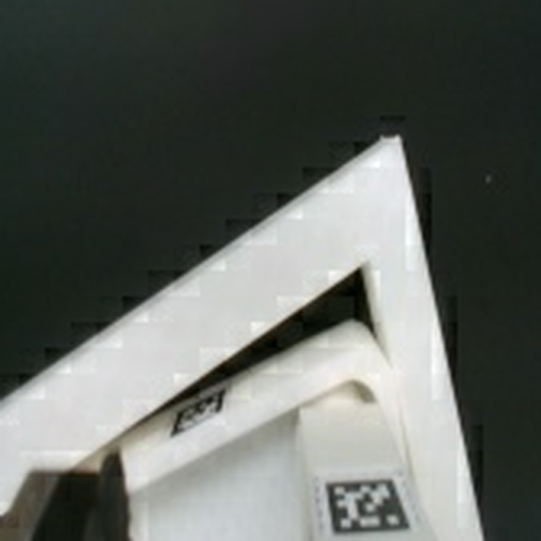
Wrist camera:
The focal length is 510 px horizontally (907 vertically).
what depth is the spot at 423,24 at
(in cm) 20.9 centimetres.
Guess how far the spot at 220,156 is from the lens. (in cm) 21.3 centimetres.
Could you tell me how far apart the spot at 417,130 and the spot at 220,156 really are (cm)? 8.3 centimetres.
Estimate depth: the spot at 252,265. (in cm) 18.9 centimetres.
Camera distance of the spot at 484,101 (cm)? 21.1 centimetres.
